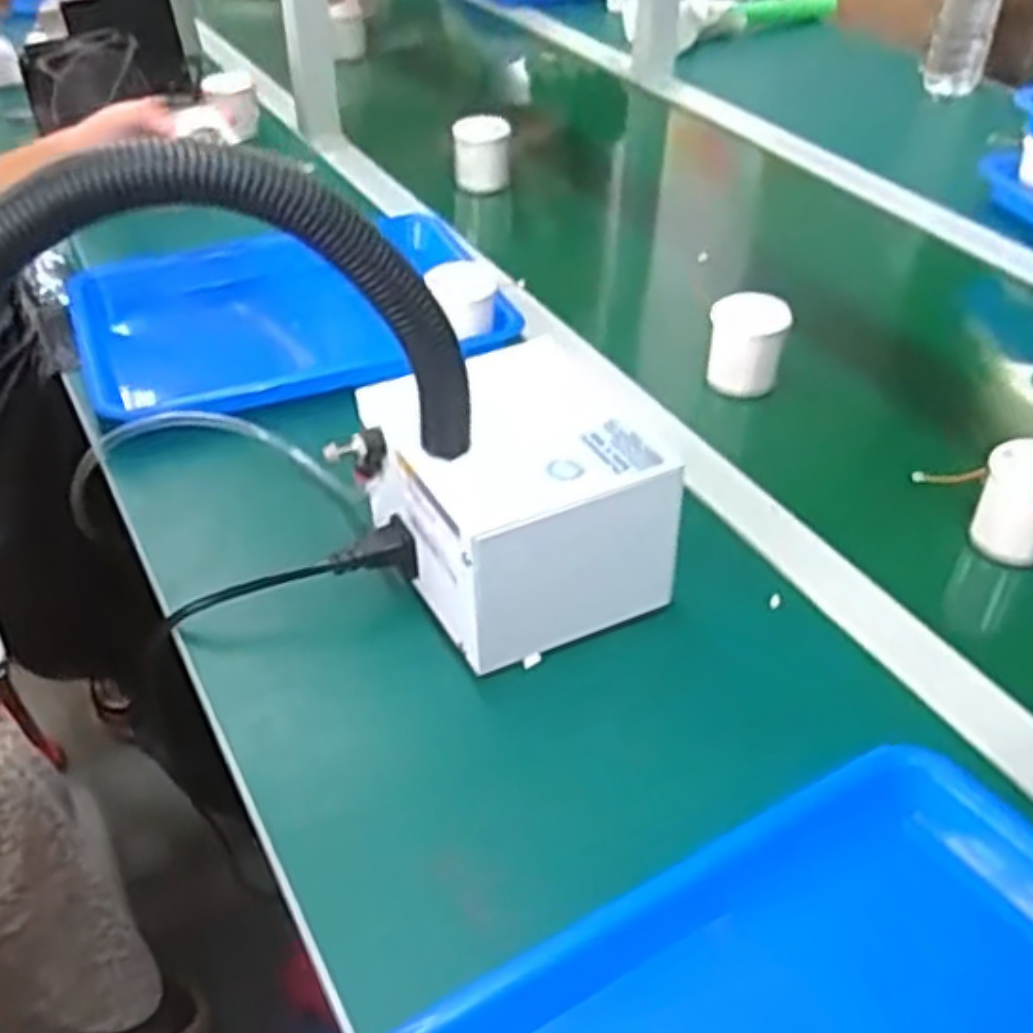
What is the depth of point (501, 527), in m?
0.587
